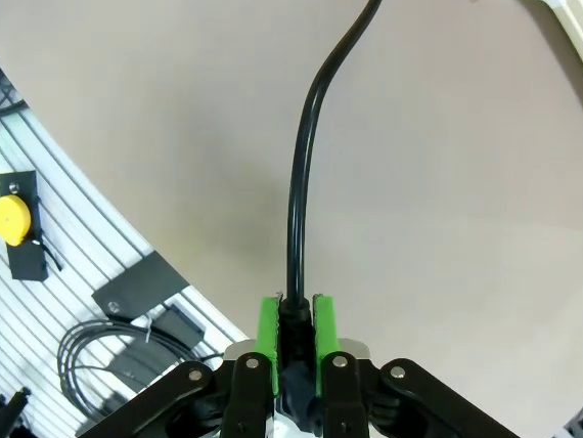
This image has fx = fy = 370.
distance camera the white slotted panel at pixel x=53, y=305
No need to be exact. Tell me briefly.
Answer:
Approximately 0.43 metres.
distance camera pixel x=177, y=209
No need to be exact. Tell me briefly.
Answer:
Approximately 0.28 metres.
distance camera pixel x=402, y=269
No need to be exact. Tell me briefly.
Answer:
Approximately 0.31 metres.
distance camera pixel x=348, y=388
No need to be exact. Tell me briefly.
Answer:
Approximately 0.09 metres.
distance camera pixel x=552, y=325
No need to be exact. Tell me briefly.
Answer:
Approximately 0.35 metres.
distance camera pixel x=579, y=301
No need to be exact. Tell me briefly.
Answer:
Approximately 0.35 metres.
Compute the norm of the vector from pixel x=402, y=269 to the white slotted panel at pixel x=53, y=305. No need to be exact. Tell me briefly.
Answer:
~0.45 metres
